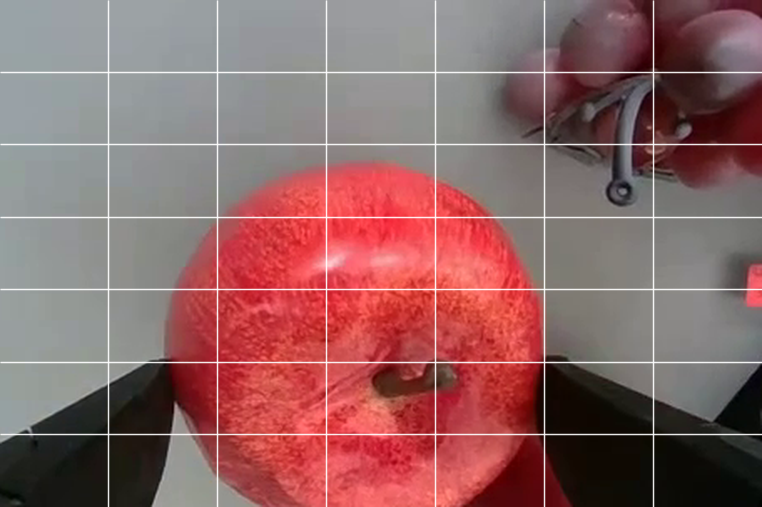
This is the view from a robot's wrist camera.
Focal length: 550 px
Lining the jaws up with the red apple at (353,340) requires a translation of 0.4 centimetres to the left and 1.8 centimetres up.
